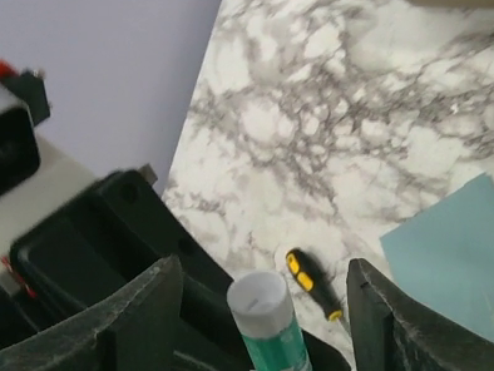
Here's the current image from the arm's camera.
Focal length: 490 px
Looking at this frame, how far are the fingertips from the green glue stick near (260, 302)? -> 1.5 centimeters
